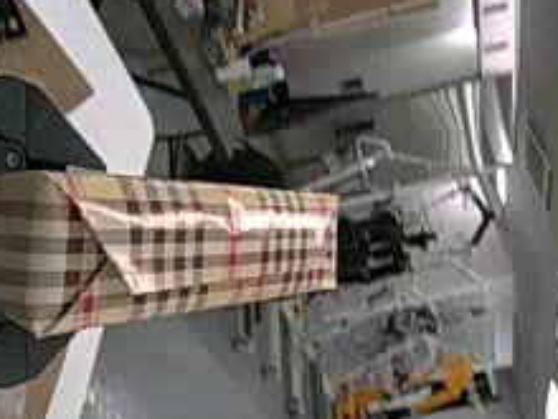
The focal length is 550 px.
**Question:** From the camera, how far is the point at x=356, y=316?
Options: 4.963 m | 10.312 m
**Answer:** 4.963 m

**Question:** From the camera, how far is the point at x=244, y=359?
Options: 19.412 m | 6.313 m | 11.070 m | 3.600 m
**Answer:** 3.600 m

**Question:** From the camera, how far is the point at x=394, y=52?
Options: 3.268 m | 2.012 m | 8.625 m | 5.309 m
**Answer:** 5.309 m

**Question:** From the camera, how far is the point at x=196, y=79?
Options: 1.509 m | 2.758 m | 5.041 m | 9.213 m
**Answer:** 1.509 m

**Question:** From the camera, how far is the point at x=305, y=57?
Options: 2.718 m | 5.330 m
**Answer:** 5.330 m

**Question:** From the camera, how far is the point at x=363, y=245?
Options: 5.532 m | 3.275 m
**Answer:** 3.275 m

